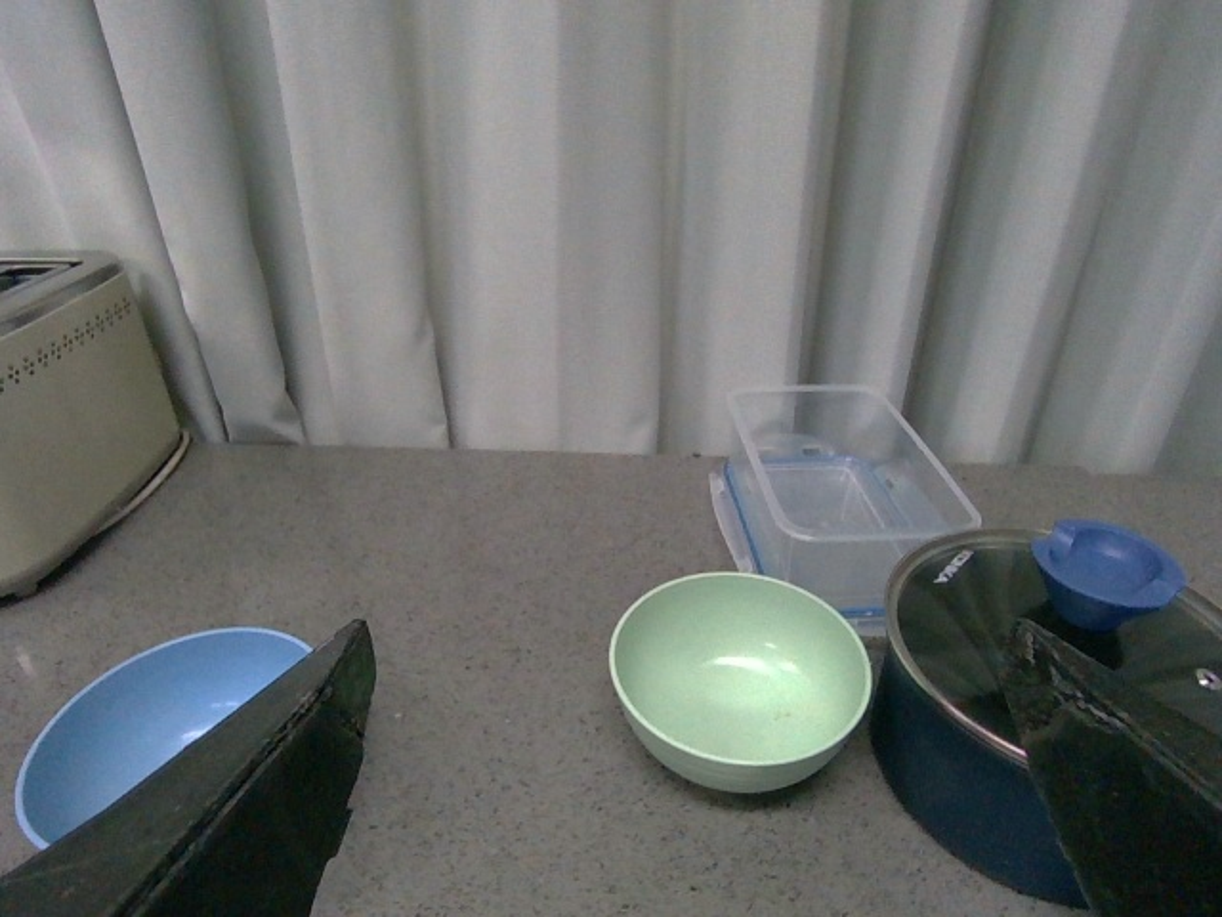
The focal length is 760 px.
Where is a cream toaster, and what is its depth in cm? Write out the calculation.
Location: (90, 430)
Edges: (93, 253), (93, 533)
Span in pixels = 533 − 253 = 280 px
Real span ≈ 21.7 cm
Distance = focal length × real span / span in pixels = 760 × 21.7 / 280 = 58.9 cm
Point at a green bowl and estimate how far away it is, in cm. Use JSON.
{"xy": [739, 673], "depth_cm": 44.1}
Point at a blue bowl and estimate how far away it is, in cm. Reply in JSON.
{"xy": [172, 692], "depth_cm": 40.5}
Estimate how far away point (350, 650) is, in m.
0.092
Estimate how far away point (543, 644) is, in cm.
48.2
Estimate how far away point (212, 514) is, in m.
0.612
